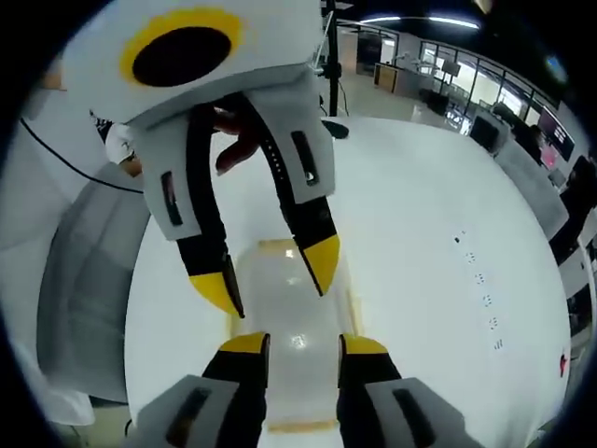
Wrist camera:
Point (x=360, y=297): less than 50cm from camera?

yes

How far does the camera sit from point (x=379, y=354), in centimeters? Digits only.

7.3

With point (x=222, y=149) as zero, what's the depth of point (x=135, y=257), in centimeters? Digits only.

-16.5

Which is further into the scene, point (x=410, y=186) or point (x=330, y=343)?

point (x=410, y=186)

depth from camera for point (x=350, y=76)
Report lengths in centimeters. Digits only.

370.1

